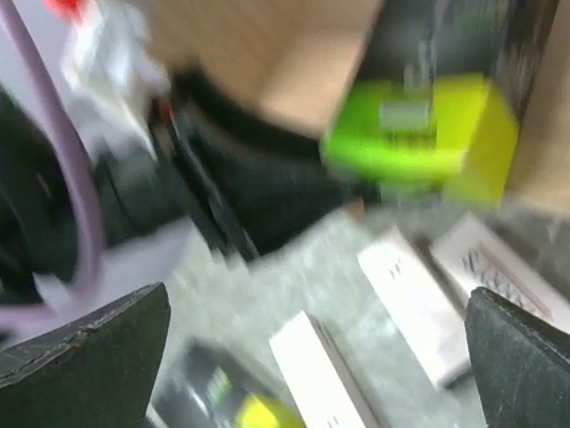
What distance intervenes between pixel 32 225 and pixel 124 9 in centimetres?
12.8

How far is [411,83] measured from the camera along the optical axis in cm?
29.3

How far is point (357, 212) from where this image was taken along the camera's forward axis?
0.631 meters

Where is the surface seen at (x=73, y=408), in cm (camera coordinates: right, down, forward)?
(-3.9, 3.6, 9.9)

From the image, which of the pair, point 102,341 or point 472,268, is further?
point 472,268

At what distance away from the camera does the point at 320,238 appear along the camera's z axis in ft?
2.139

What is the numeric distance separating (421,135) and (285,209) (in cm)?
8.9

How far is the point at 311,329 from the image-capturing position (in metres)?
0.559

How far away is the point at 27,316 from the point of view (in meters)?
0.303

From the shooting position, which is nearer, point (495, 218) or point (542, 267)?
point (542, 267)

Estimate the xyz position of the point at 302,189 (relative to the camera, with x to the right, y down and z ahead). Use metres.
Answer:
(0.010, -0.014, 0.303)

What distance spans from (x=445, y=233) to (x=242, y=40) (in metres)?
0.281

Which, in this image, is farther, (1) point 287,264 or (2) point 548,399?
(1) point 287,264

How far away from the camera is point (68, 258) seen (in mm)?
311

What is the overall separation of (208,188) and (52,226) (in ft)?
0.304

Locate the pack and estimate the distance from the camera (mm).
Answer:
[454,65], 278 mm

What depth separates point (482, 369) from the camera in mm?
126

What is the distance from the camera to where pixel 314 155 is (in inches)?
13.95
